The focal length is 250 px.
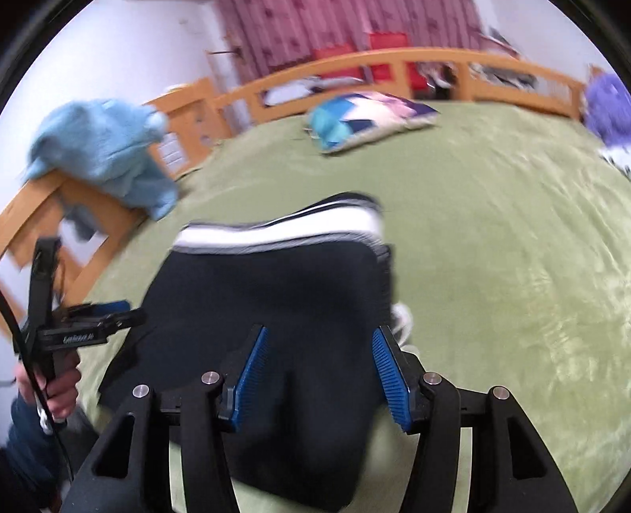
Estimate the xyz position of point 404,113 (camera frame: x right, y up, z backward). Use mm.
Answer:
(234, 386, -548)

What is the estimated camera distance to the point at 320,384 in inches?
5.91

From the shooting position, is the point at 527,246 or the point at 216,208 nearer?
the point at 527,246

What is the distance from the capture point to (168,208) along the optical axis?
0.64 meters

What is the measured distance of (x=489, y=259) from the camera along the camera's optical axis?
23.9 cm

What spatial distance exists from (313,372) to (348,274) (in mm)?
80

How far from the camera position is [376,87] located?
0.81 metres

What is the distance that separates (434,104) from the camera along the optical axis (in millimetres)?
740

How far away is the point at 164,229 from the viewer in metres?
0.57

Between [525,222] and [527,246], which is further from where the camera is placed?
[525,222]

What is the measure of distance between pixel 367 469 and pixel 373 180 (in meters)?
0.43

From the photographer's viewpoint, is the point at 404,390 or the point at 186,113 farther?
the point at 186,113

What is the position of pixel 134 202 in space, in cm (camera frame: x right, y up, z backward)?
(-57.0, 17.9, -60.5)

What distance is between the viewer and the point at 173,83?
1.27 metres

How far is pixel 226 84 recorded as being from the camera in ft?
6.56

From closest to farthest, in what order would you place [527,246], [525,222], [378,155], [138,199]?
[527,246] < [525,222] < [378,155] < [138,199]

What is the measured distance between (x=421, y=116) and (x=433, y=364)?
0.63 m

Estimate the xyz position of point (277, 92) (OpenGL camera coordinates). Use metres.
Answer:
(-0.311, 1.325, -1.640)

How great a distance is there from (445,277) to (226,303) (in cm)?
23.3

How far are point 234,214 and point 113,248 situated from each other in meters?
0.49

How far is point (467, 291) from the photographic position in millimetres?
221

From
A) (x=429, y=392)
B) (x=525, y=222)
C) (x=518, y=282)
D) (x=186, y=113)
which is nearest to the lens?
(x=429, y=392)

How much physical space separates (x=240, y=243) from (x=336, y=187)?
0.24 meters
